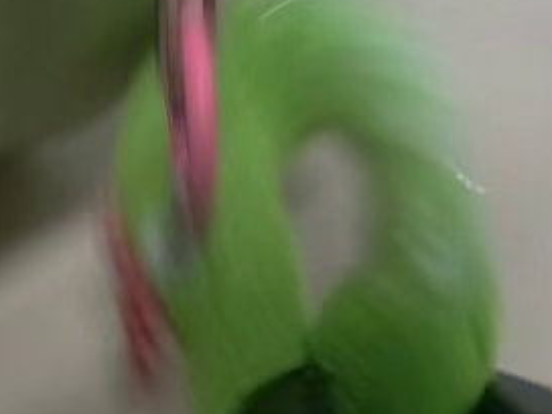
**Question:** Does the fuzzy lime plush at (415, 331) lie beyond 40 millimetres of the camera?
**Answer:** yep

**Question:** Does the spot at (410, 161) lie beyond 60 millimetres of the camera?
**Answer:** yep

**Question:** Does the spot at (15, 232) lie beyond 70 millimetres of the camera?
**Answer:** yep

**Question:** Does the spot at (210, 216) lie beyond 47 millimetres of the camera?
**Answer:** yep

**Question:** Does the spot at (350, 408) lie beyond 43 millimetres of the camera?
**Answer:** yep

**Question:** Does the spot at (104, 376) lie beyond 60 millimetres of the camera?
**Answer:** yep

